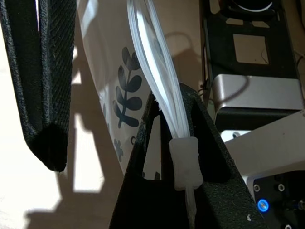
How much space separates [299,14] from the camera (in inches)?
58.87

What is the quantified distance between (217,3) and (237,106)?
0.186m

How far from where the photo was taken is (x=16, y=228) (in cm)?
22.9

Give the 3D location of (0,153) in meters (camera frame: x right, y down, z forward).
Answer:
(-0.125, 0.032, 0.241)

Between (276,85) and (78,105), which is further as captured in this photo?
(276,85)

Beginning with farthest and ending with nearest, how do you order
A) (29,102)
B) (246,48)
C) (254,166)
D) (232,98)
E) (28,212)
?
(246,48) → (232,98) → (254,166) → (28,212) → (29,102)

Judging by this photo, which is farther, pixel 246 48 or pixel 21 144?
pixel 246 48

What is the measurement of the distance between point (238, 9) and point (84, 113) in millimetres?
334

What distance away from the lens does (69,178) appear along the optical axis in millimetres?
251

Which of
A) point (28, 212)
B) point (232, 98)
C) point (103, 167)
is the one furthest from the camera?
point (232, 98)

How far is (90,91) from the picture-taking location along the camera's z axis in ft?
0.914

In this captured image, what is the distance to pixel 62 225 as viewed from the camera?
0.239 m

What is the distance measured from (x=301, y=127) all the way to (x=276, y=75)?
0.232 meters

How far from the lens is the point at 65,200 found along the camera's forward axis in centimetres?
24.5

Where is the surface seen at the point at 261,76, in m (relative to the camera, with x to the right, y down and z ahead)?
(0.168, -0.059, 0.457)

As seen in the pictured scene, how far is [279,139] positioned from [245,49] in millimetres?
230

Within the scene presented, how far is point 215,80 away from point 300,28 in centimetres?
130.5

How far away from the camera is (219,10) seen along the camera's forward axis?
48.4cm

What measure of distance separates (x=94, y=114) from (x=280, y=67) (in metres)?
0.333

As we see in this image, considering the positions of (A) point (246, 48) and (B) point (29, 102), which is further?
(A) point (246, 48)

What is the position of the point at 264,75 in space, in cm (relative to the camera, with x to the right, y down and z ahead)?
(17.3, -6.0, 45.8)

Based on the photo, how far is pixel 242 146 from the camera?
0.352m

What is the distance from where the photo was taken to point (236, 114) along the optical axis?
0.428 metres
